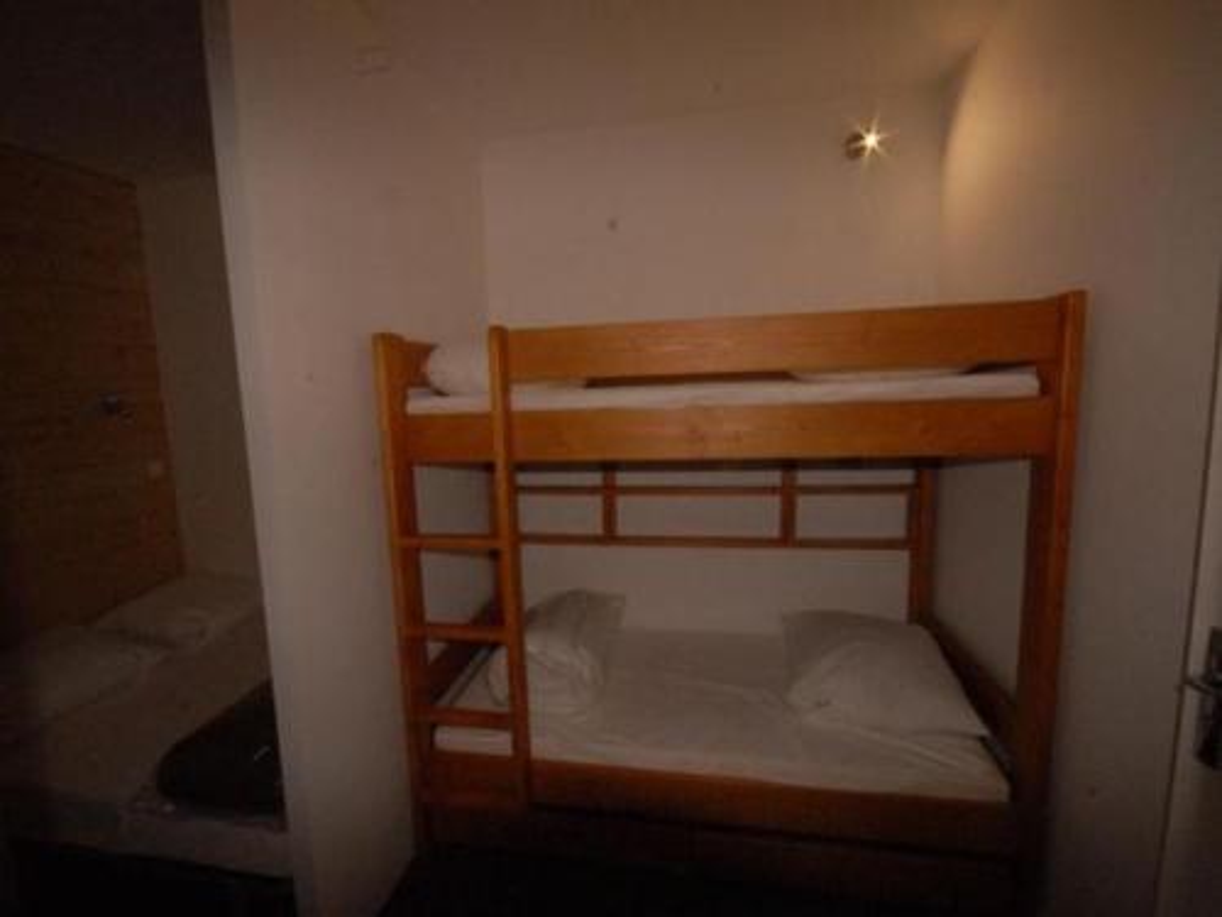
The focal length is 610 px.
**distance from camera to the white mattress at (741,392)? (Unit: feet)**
roughly 5.3 feet

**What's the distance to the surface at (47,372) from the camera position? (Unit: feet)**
roughly 8.0 feet

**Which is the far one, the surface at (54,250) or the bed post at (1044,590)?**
the surface at (54,250)

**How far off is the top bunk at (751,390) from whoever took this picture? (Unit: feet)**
roughly 5.3 feet

